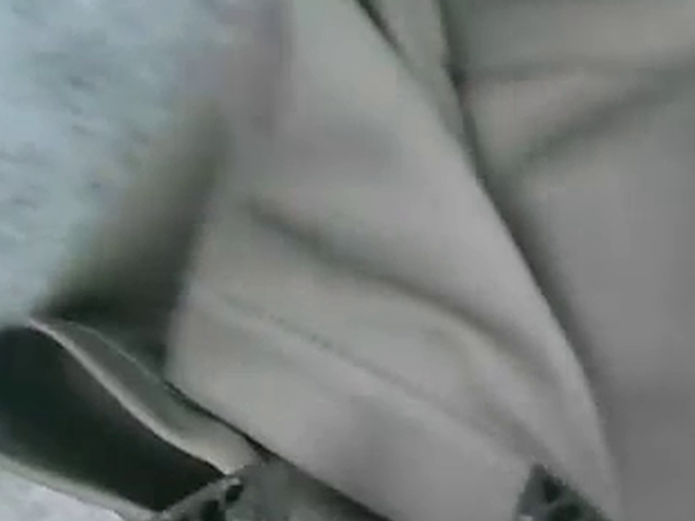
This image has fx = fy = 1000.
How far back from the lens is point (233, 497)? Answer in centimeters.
12 centimeters from the camera.
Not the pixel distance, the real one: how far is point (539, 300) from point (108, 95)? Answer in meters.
Close to 0.08 meters.
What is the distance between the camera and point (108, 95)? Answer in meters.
Point (108, 95) sits about 0.17 meters away.
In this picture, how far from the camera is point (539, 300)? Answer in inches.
I'd estimate 6 inches.
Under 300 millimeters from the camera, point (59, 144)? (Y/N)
Y
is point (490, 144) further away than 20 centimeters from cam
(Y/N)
N
